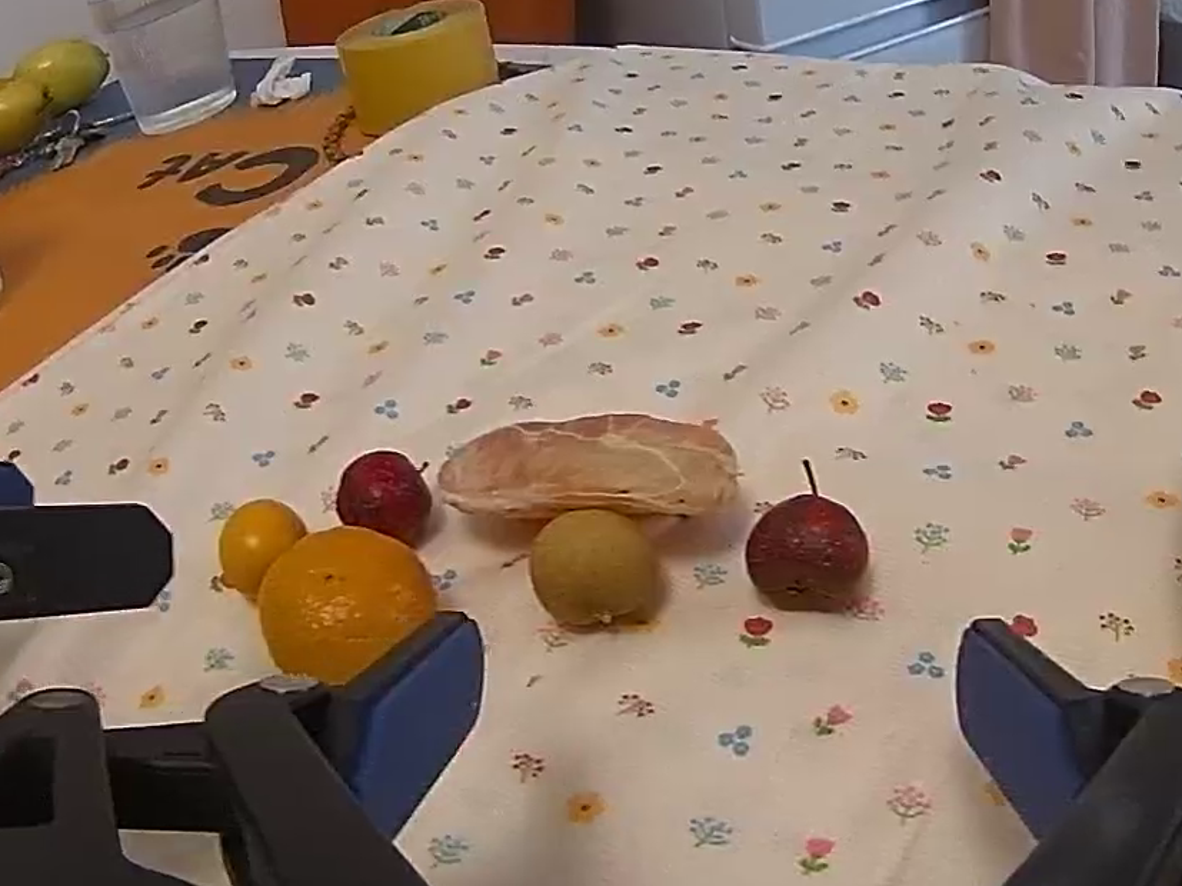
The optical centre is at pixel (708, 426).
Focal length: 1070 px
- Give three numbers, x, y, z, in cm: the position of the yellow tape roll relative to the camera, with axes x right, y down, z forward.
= (-14.8, -16.0, 49.7)
